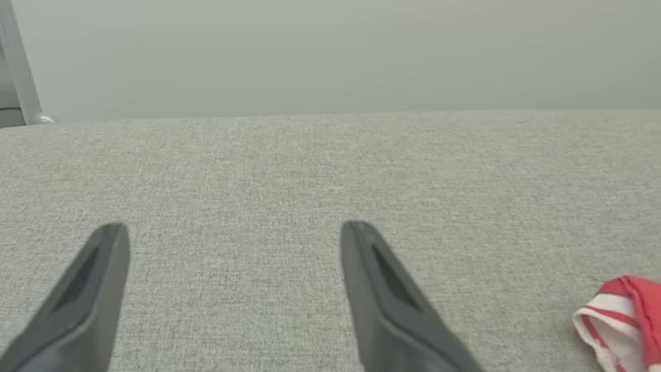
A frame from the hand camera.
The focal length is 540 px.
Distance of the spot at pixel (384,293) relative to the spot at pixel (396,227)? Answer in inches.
8.1 inches
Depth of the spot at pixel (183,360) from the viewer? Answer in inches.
8.4 inches
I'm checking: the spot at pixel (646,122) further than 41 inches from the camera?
no
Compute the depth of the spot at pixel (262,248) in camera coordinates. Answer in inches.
10.7 inches
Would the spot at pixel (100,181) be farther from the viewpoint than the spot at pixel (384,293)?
yes
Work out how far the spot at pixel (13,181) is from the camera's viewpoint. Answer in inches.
12.7 inches
